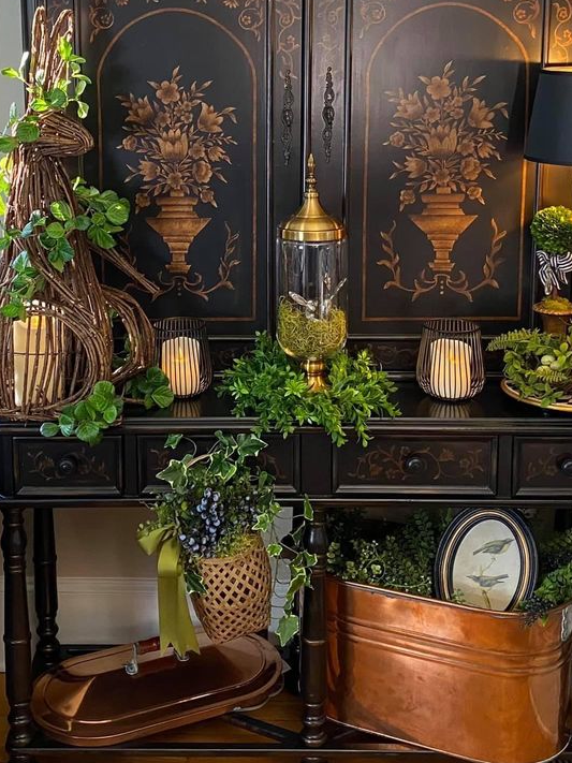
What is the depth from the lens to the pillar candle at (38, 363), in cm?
214.3
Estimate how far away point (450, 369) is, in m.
2.238
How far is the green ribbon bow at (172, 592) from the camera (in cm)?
213.9
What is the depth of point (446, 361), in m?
2.246
